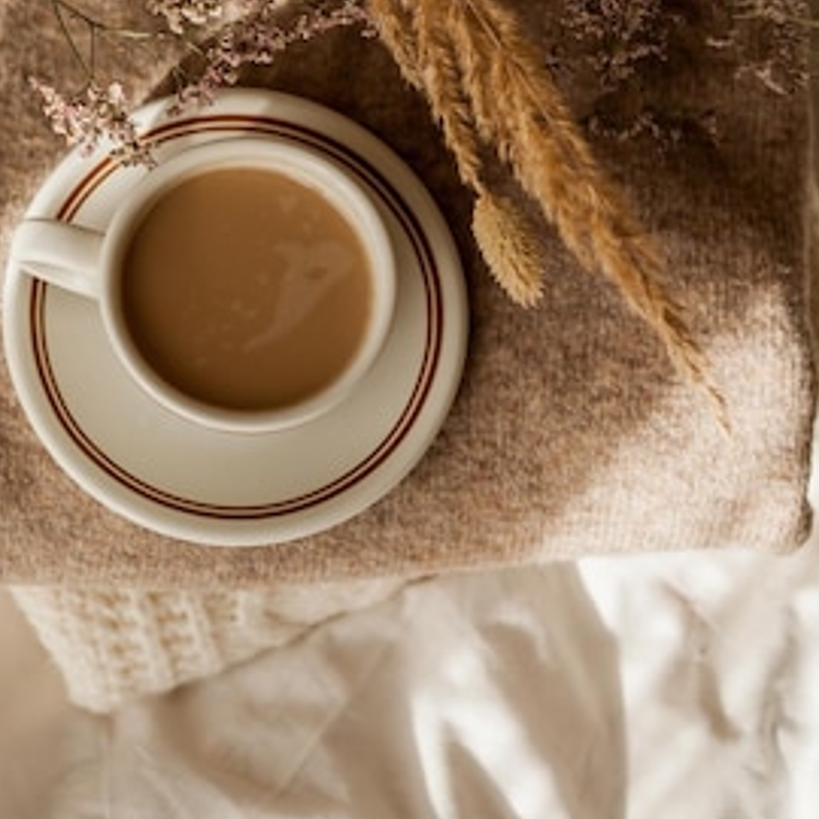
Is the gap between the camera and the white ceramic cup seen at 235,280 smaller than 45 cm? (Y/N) N
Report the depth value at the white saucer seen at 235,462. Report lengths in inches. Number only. 35
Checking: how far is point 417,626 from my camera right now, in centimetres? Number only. 105
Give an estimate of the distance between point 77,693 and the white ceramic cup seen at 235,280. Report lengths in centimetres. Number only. 25
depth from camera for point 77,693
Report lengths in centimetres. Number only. 104
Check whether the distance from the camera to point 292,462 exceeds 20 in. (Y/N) Y
